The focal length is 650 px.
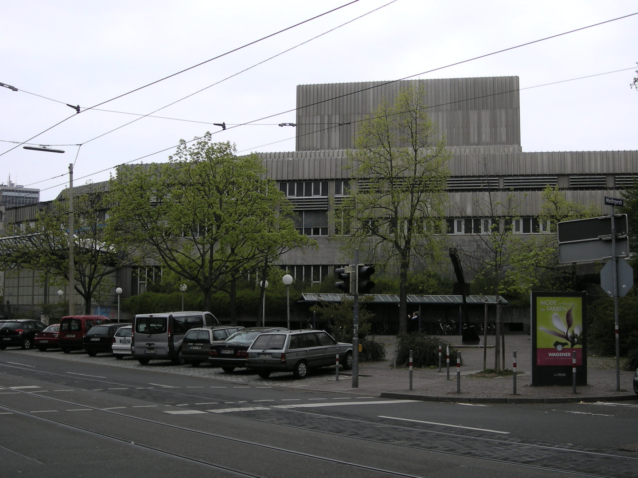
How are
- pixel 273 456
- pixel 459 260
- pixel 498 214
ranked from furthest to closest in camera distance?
pixel 498 214
pixel 459 260
pixel 273 456

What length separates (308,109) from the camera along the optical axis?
2384 inches

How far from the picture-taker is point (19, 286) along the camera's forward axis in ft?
222

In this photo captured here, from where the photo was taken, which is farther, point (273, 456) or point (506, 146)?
point (506, 146)

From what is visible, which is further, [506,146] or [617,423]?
[506,146]

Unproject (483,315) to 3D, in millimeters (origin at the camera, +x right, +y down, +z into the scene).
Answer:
(12252, 5698, 48536)

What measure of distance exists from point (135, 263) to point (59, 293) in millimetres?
14124

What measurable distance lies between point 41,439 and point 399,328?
64.5ft

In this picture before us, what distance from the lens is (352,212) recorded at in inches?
1128

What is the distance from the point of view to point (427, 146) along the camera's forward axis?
2921 cm

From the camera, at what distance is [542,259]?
34.6 m

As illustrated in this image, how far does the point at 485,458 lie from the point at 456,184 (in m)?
45.5

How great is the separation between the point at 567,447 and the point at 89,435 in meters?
7.15

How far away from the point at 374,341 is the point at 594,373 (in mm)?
9394

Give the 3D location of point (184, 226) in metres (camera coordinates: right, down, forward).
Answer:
(-6.90, -0.65, 33.82)

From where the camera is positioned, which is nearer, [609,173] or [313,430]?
[313,430]

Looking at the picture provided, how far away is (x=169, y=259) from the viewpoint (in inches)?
1498

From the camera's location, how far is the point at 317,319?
41.2m

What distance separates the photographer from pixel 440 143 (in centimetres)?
2922

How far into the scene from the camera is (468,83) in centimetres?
5795

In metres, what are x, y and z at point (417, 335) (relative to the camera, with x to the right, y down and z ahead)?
(3.70, 3.63, 24.47)

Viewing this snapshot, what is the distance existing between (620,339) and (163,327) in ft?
61.5

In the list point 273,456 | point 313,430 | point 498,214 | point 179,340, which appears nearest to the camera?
point 273,456
